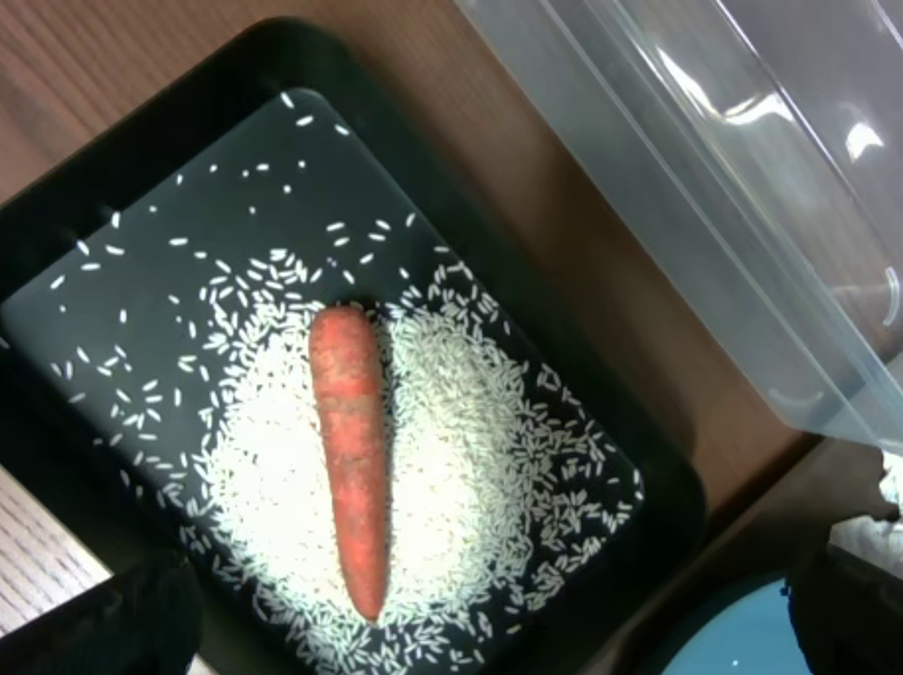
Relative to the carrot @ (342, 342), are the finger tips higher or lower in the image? lower
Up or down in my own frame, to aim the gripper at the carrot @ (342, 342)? down
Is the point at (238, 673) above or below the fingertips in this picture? below
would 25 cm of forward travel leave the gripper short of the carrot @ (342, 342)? no
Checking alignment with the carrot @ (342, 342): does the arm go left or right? left
